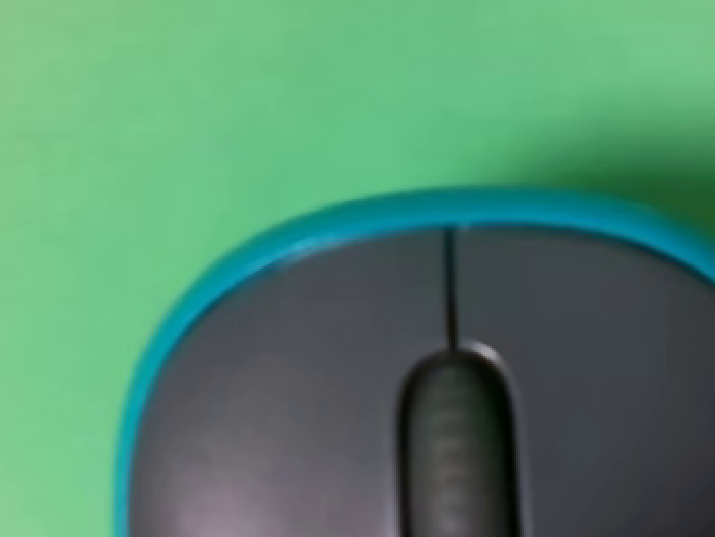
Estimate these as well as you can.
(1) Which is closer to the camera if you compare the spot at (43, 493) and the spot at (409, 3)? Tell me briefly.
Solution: It looks like the spot at (409, 3) is nearer.
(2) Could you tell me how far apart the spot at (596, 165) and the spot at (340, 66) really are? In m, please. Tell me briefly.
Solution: Looks like 0.037 meters.
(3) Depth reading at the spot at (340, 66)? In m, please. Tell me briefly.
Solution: Roughly 0.165 meters.
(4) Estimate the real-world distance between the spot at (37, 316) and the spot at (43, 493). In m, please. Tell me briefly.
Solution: 0.029 meters or so.
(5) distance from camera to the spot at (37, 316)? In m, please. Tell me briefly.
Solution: Roughly 0.180 meters from the viewpoint.
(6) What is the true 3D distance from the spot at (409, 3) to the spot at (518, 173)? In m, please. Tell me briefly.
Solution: About 0.027 meters.
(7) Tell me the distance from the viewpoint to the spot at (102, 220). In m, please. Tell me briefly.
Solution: Estimated at 0.175 meters.
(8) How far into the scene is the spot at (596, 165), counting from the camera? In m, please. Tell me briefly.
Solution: The depth is 0.167 meters.
